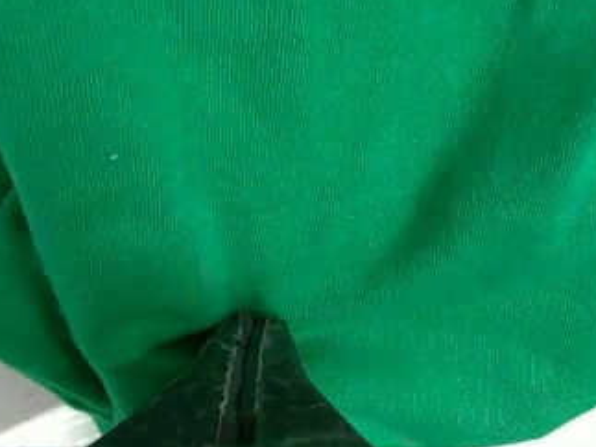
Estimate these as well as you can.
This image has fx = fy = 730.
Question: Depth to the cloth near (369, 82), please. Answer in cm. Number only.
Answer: 12.7

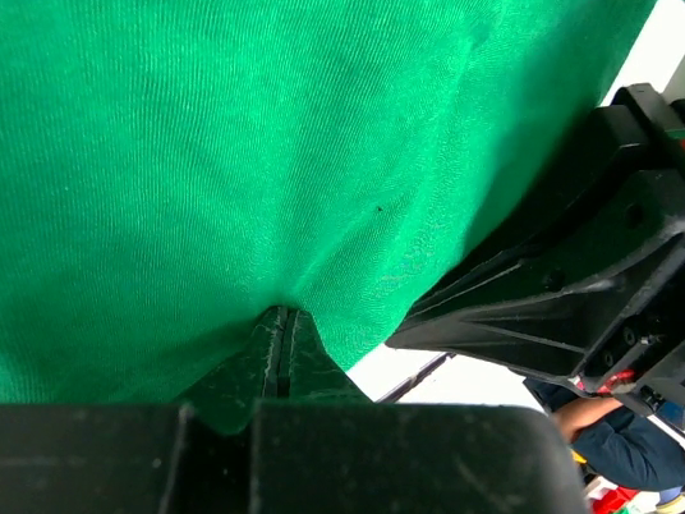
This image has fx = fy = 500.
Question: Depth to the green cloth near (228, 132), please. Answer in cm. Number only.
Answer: 8.9

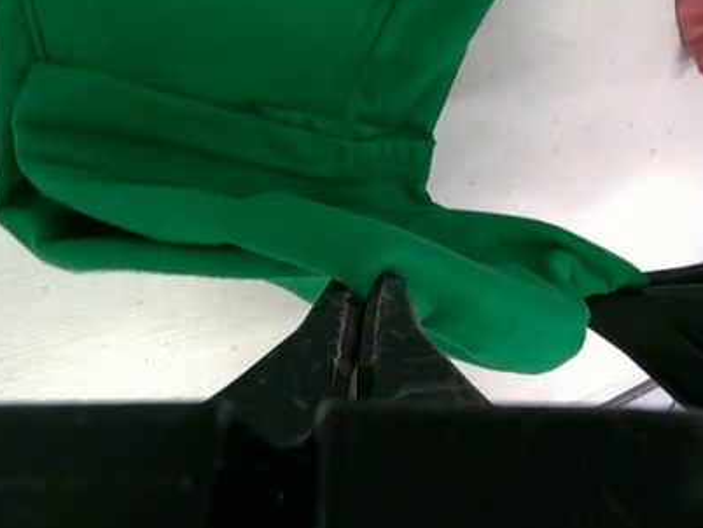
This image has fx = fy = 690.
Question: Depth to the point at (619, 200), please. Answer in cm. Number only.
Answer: 53.5

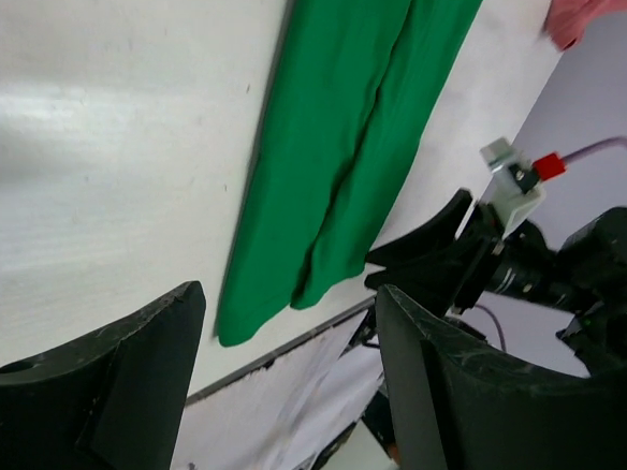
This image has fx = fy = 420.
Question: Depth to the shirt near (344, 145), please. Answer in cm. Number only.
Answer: 30.0

